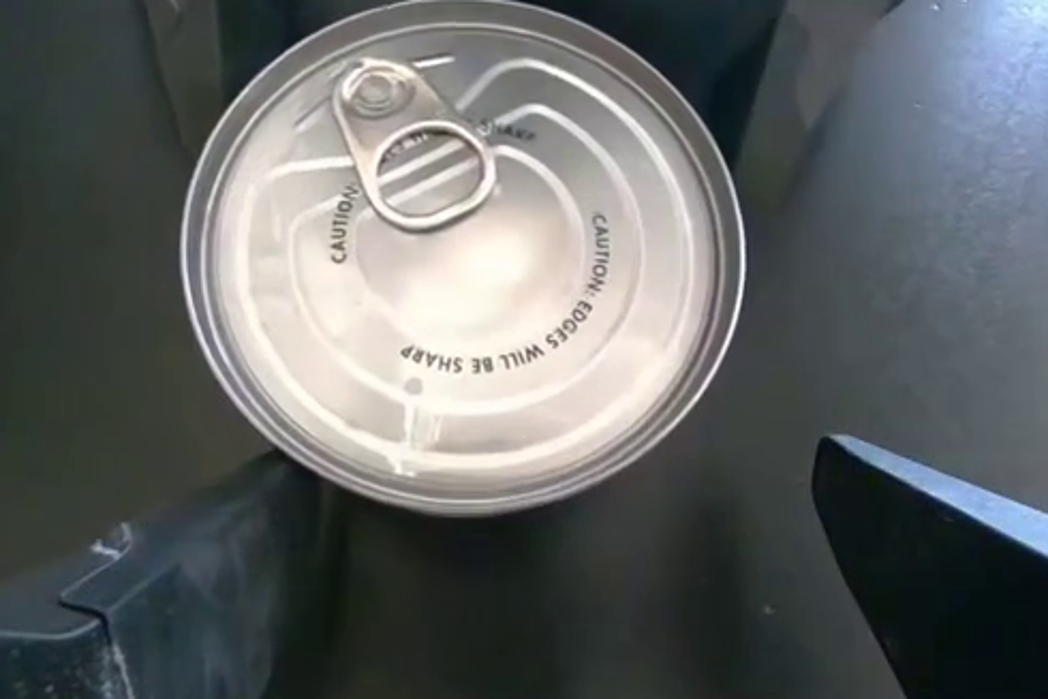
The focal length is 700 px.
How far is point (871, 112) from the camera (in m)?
0.169
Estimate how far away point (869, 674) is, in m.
0.130
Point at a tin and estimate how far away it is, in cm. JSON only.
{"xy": [465, 223], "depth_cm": 10.2}
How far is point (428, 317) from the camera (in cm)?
10.0
